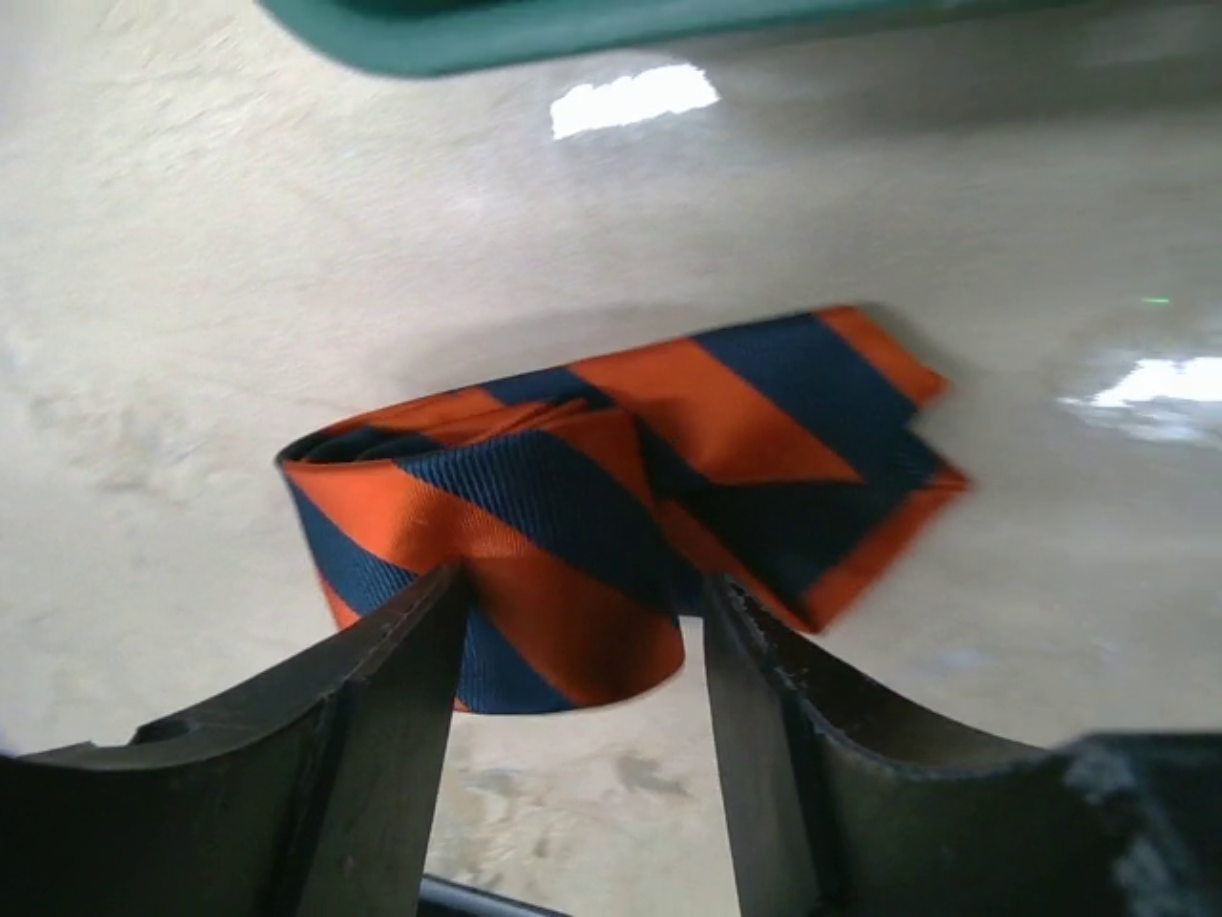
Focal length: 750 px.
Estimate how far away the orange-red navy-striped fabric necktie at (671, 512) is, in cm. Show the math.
True span ≈ 13.0 cm
Opposite edges: (328, 595), (930, 451)
Span in the image = √((930 − 328)² + (595 − 451)²) = 619 px
Depth = focal length × true span ÷ span in the image = 750 × 13.0 ÷ 619 = 15.8 cm
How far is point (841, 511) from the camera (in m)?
0.158
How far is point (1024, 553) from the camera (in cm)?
15.2
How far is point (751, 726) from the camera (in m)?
0.098
